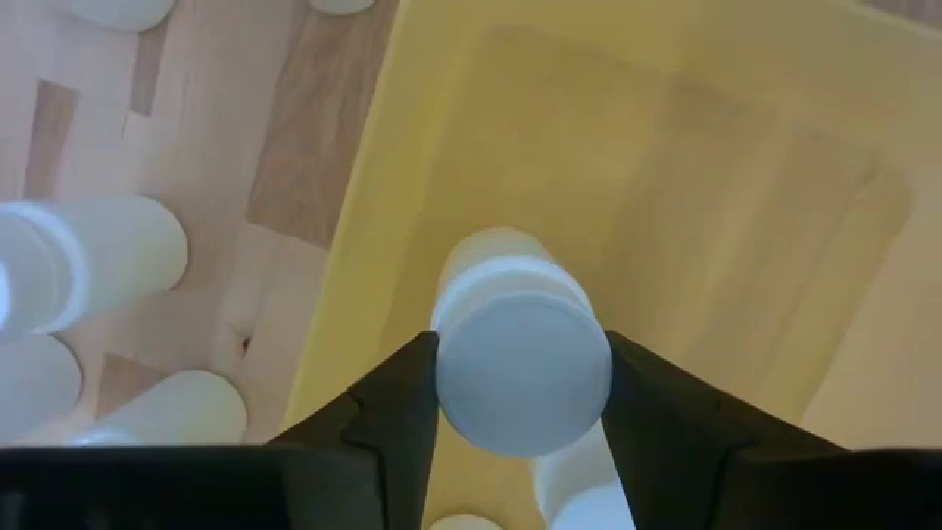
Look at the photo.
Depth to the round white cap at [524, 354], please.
Looks like 0.093 meters.

